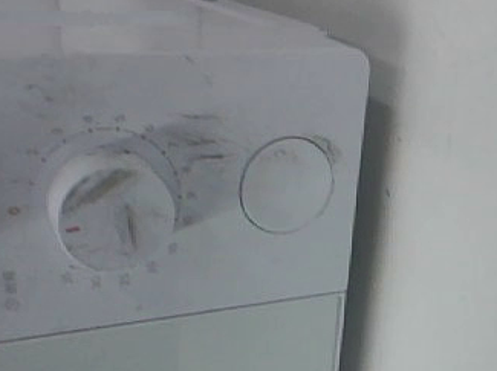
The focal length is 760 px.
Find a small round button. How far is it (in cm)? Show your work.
Location: (286, 182)
Edge pixels: (286, 138), (286, 232)
Span in pixels = 232 − 138 = 94 px
Actual span ≈ 3.4 cm
Depth = focal length × actual span / span in pixels = 760 × 3.4 / 94 = 27.5 cm
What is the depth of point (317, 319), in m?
0.300
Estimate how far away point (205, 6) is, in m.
0.358
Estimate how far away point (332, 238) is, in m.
0.286
